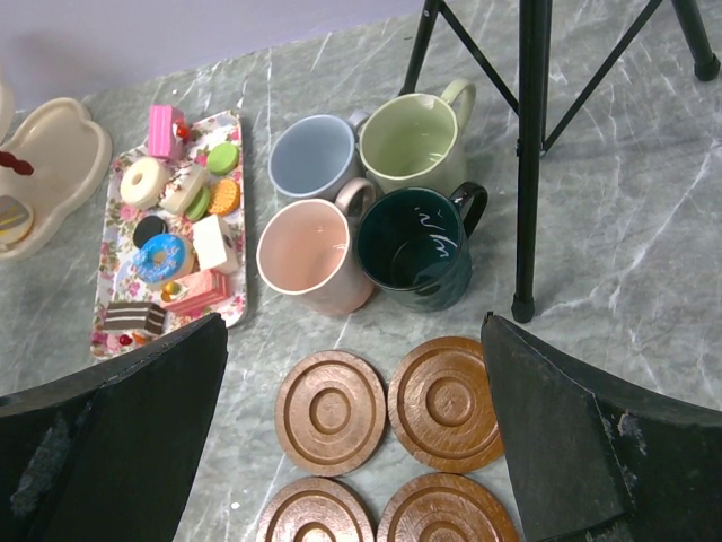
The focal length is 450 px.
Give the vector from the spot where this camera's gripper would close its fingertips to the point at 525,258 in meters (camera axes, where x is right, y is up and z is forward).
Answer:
(0.121, 0.026, 0.178)

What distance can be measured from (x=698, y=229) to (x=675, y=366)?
11.6 cm

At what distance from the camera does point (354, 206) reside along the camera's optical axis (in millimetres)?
393

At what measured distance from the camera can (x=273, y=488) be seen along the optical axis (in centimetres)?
40.4

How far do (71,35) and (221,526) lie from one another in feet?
2.253

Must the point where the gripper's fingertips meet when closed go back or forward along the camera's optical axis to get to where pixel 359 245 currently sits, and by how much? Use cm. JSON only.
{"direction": "forward", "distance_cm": 21.2}

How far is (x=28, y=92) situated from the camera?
0.752 metres

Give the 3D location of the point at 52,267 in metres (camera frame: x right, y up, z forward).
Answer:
(-0.444, 0.002, 0.615)

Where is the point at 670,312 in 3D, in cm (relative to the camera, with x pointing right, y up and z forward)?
(23.8, -3.4, 34.6)

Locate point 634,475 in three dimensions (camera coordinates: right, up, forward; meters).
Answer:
(0.038, -0.029, 0.062)

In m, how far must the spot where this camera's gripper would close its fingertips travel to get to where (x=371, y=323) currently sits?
0.280

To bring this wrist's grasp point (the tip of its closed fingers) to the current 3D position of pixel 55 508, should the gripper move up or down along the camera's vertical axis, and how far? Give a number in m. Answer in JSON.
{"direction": "down", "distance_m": 0.020}

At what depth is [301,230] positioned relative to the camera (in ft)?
1.348

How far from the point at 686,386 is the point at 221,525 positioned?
41.0 centimetres

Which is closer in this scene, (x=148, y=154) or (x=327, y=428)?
(x=327, y=428)

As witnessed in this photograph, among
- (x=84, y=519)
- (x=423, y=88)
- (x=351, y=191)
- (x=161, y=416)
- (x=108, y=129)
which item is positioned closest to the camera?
(x=84, y=519)

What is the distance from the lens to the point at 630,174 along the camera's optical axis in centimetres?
39.4

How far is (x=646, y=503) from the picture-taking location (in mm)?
61

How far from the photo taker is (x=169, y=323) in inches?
19.89

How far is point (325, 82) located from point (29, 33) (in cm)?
45.9

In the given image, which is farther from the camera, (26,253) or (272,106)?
(26,253)

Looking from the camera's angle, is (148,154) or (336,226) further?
(148,154)

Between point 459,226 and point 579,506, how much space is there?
0.271 metres

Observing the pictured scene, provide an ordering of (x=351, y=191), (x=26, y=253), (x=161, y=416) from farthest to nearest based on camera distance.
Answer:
(x=26, y=253), (x=351, y=191), (x=161, y=416)

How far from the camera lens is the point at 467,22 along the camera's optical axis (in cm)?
51.8

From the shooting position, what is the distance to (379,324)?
1.392 feet

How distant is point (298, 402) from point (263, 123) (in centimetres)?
35.6
